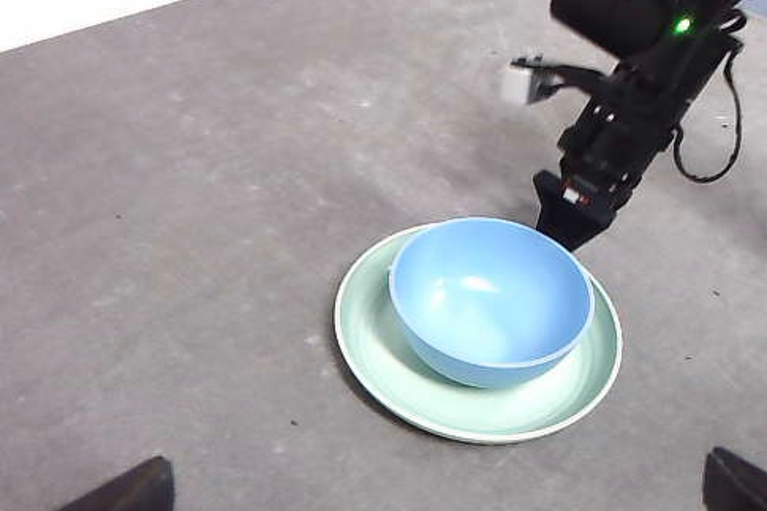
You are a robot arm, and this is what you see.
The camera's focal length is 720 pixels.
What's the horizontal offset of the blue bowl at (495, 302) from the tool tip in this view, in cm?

Something like 3.9 cm right.

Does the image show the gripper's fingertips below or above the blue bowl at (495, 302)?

The gripper's fingertips appear below the blue bowl at (495, 302) in the image.

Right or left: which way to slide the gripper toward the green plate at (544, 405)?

Right.

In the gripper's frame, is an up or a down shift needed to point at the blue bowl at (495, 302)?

For pointing at the blue bowl at (495, 302), the required vertical shift in the tool frame is down.

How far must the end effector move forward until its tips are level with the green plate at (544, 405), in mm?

Estimated 324 mm.

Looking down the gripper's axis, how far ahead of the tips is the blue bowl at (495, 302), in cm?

39.3 cm more.

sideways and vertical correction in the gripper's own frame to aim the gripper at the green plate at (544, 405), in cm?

The gripper should go 6.8 cm right and 16.5 cm down.

